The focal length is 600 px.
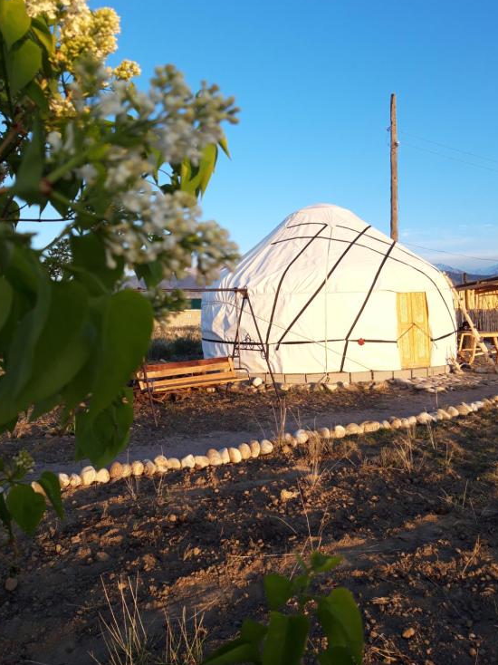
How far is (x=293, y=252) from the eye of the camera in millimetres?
12542

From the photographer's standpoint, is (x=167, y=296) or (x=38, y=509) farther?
(x=38, y=509)

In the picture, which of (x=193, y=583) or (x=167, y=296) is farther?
(x=193, y=583)

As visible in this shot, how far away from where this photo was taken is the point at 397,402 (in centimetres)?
929

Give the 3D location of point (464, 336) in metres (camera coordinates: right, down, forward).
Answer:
(5.38, 0.10, 14.87)

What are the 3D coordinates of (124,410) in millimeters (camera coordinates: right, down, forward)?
(-220, 138, 1054)

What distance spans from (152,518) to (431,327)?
30.7 feet

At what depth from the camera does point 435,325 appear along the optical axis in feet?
39.9

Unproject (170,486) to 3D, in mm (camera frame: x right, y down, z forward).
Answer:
(-637, 1256, 4848)

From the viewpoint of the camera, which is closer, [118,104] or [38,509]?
[118,104]

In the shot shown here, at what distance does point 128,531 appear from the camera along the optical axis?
146 inches

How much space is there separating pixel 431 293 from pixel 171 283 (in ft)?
38.7

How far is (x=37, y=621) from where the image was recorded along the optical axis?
8.93 ft

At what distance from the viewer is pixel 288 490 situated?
443 cm

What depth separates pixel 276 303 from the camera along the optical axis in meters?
11.6

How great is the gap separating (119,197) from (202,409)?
8.31 m

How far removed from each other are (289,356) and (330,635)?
1052 centimetres

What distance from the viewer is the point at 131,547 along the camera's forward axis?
11.3 feet

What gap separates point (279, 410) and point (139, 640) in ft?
20.5

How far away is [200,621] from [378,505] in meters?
1.92

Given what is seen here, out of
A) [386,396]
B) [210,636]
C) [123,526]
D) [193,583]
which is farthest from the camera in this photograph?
[386,396]

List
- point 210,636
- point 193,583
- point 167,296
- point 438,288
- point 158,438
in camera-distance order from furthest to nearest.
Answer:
point 438,288 > point 158,438 > point 193,583 > point 210,636 > point 167,296

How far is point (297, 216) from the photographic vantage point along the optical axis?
1383cm
